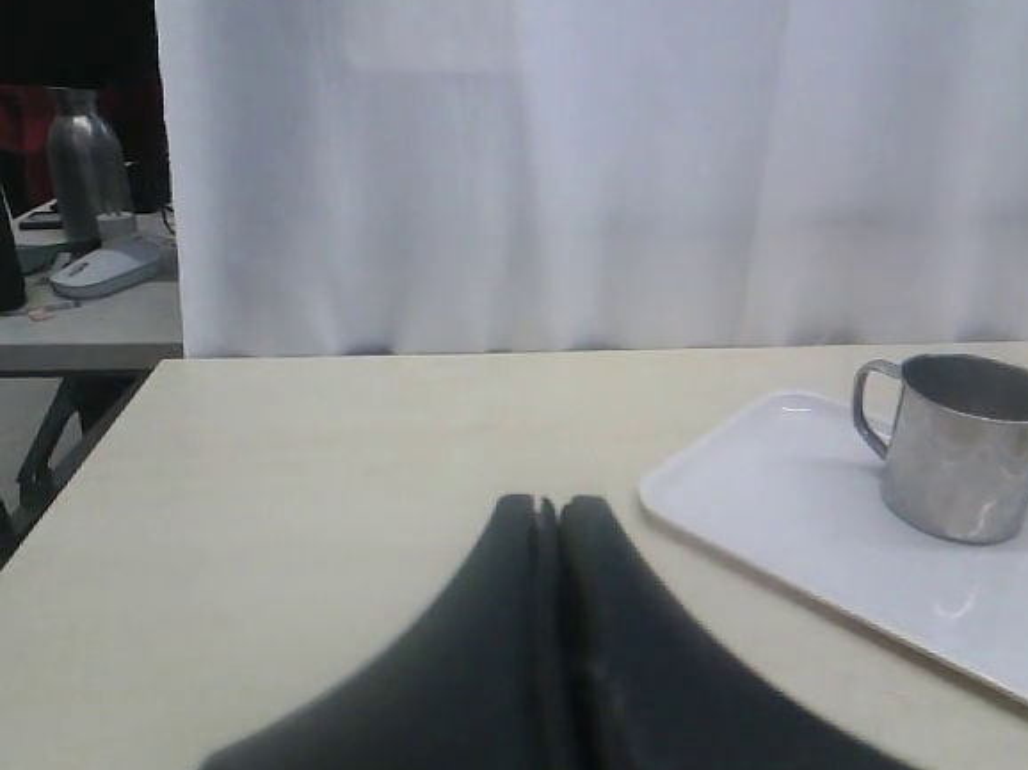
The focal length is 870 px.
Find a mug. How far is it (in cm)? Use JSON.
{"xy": [963, 454], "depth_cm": 46.5}
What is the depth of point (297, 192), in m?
0.650
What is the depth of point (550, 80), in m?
0.622
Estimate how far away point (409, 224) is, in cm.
66.7
